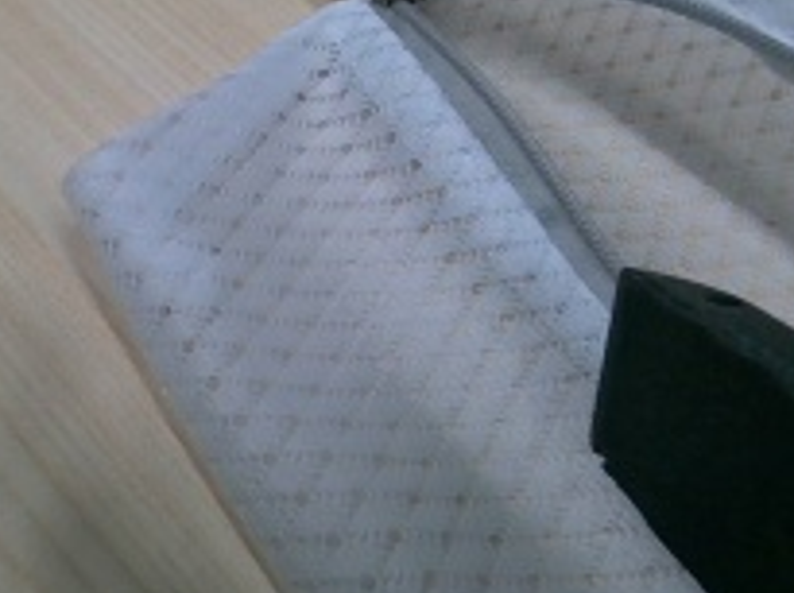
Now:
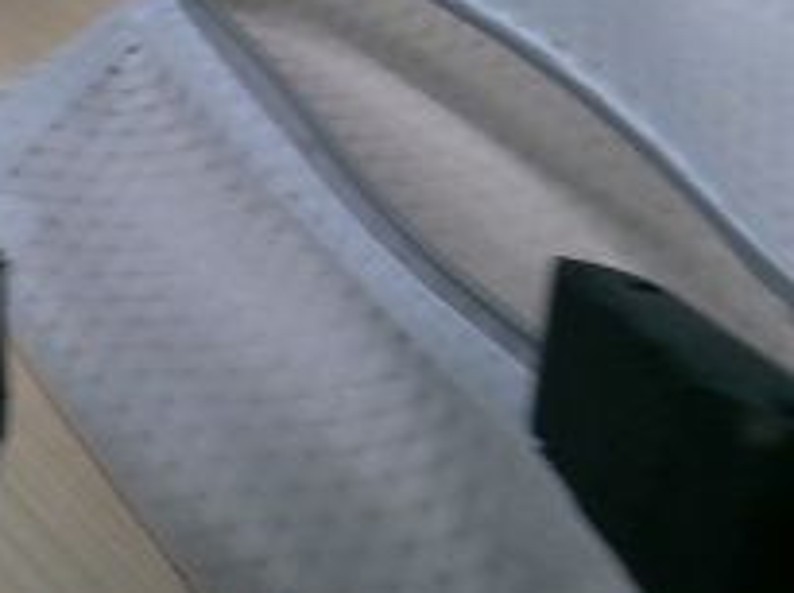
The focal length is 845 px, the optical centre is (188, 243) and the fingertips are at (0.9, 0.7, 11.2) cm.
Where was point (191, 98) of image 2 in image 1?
[401, 142]
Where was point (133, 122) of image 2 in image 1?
[325, 163]
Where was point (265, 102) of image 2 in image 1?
[495, 153]
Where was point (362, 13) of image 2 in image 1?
[592, 53]
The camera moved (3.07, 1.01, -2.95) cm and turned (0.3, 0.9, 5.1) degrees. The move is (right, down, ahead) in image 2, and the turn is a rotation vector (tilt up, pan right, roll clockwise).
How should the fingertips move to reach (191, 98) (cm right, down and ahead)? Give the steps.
In image 1: (401, 142)
Lens distortion: small
Without the rotation = (401, 142) rotated by (-0.3, -0.9, -5.1) degrees = (377, 129)
Parallax in x = 377 - 191 = 186 px
Pixels from centre = 377 - 188 = 189 px
Depth = (focal length * move right - pixels from centre * move ahead) / parallax = (845 * 3.07 - 189 * (-2.95)) / 186 = (2594.15 - (-557.55)) / 186 = 3151.7 / 186 = 16.9 cm
Right of the camera = (x - centre x) * depth / focal length = (191 - 188) * 16.9 / 845 = 0.1 cm
Down from the camera = (y - centre y) * depth / focal length = (98 - 243) * 16.9 / 845 = -2.9 cm
From the fingertips = (right, down, depth) - fingertips = (0.1, -2.9, 16.9) - (0.9, 0.7, 11.2) = (-0.8, -3.6, 5.7) cm
Between the fingers? no
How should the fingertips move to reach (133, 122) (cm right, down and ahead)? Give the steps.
In image 1: (325, 163)
Lens distortion: small
Without the rotation = (325, 163) rotated by (-0.3, -0.9, -5.1) degrees = (304, 156)
Parallax in x = 304 - 133 = 171 px
Pixels from centre = 304 - 188 = 116 px
Depth = (focal length * move right - pixels from centre * move ahead) / parallax = (845 * 3.07 - 116 * (-2.95)) / 171 = (2594.15 - (-342.2)) / 171 = 2936.35 / 171 = 17.2 cm
Right of the camera = (x - centre x) * depth / focal length = (133 - 188) * 17.2 / 845 = -1.1 cm
Down from the camera = (y - centre y) * depth / focal length = (122 - 243) * 17.2 / 845 = -2.5 cm
From the fingertips = (right, down, depth) - fingertips = (-1.1, -2.5, 17.2) - (0.9, 0.7, 11.2) = (-2.0, -3.2, 6.0) cm
Between the fingers? no
